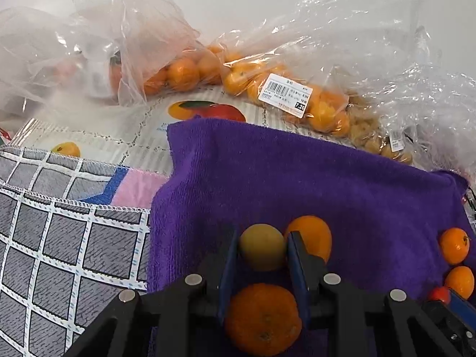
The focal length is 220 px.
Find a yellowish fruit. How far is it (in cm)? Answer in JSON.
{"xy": [262, 246], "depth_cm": 11.2}
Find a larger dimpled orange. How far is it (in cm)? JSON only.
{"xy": [263, 318], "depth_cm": 9.1}
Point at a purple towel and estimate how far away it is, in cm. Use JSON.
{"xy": [337, 183], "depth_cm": 19.6}
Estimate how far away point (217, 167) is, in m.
0.15
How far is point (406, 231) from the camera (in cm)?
19.3
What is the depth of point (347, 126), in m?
0.25
